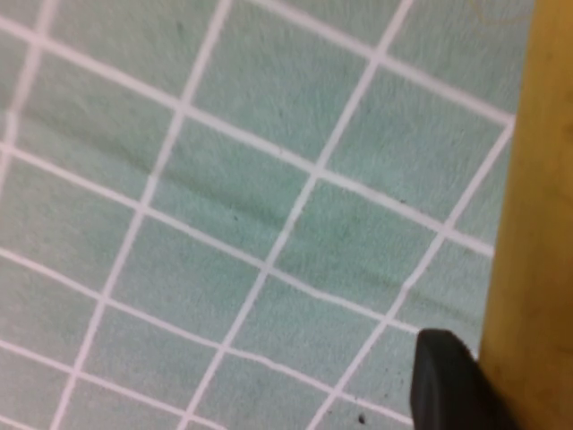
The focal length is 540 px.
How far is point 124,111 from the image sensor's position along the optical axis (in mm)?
176

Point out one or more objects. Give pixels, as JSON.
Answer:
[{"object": "brush handle", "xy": [533, 224]}]

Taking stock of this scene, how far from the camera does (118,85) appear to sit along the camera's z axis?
6.80 inches

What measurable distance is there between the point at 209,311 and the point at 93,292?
4.3 centimetres

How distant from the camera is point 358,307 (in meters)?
0.199

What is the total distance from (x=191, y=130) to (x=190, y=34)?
29 mm

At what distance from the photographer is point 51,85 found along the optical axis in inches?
6.84

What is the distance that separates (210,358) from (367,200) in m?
0.088

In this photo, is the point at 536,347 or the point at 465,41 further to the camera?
the point at 465,41

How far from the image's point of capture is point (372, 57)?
166 mm

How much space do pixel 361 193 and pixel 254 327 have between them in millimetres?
66

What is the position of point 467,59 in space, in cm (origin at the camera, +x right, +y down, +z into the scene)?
(5.5, -5.0, 16.4)

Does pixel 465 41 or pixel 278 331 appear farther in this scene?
pixel 278 331

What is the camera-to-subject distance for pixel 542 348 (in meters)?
0.083

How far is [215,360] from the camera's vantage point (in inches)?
8.37

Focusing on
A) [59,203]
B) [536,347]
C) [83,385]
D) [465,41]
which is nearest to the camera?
[536,347]

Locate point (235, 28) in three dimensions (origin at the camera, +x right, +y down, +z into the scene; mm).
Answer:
(-15, -60, 164)

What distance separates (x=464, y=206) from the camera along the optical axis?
0.182 meters
